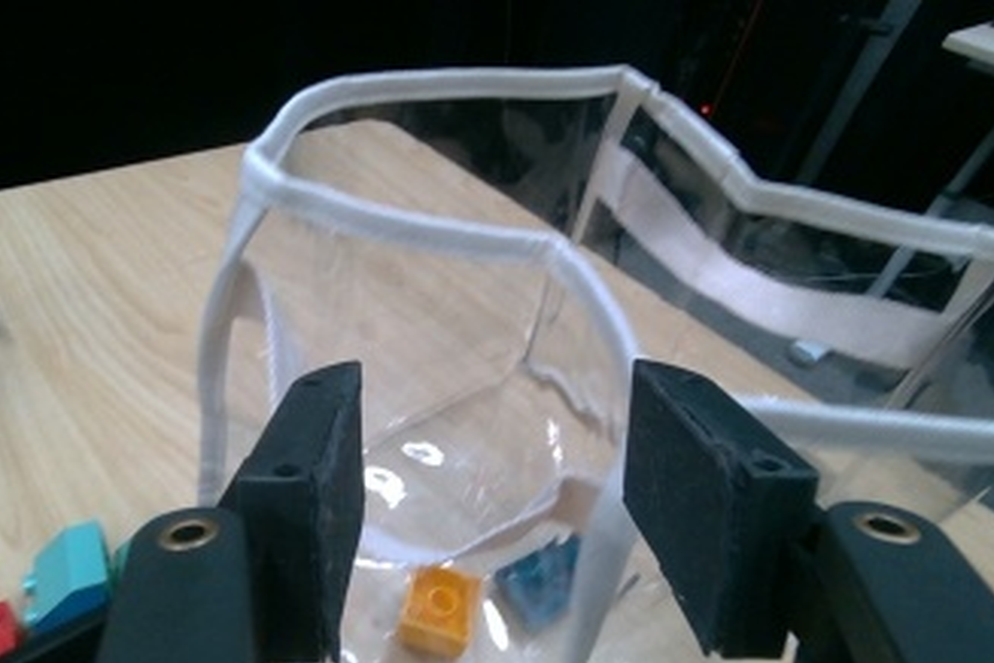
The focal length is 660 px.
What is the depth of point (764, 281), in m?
0.301
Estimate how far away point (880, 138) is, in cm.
172.9
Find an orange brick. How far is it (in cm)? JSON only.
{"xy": [436, 615], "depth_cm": 28.6}
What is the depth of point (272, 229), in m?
0.196
